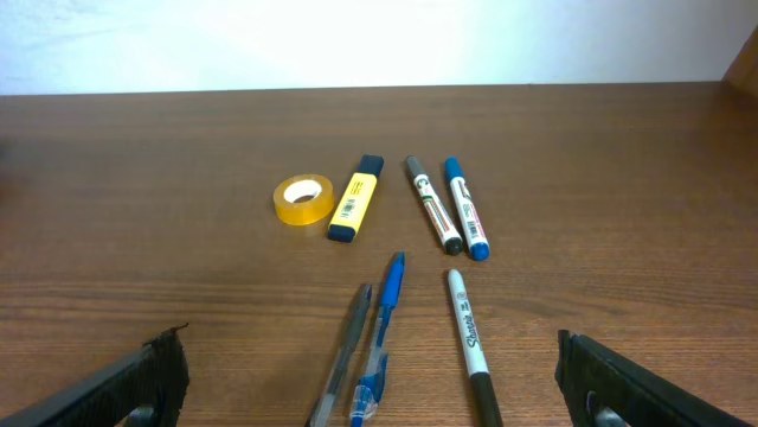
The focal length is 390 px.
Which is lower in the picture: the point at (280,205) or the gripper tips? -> The gripper tips.
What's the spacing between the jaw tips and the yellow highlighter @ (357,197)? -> Approximately 0.269 m.
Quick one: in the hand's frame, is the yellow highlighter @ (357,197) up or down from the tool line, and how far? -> Down by 0.065 m.
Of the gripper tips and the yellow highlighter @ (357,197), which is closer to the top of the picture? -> The yellow highlighter @ (357,197).
